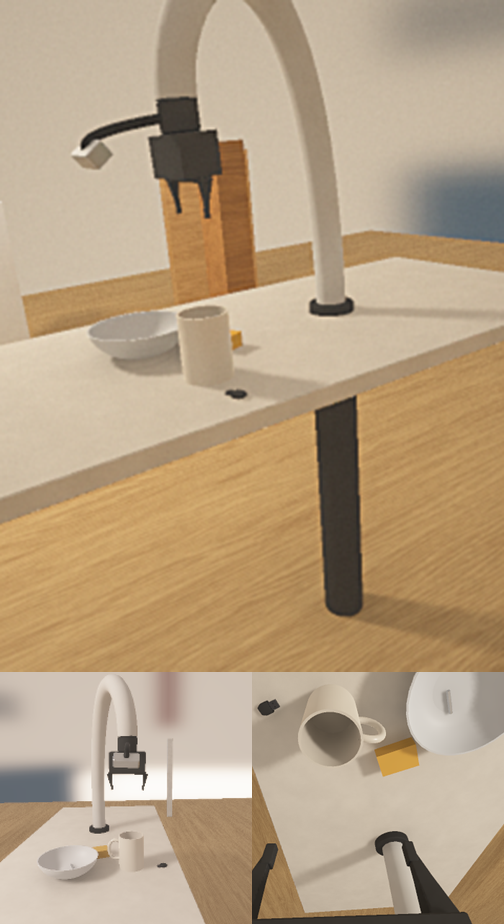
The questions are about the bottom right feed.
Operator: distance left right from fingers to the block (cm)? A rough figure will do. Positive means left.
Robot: -10
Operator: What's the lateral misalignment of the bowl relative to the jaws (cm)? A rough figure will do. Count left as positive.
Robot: -21
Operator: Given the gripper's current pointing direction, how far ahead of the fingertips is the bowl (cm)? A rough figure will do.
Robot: 24
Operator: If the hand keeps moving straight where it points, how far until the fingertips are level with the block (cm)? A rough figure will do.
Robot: 22
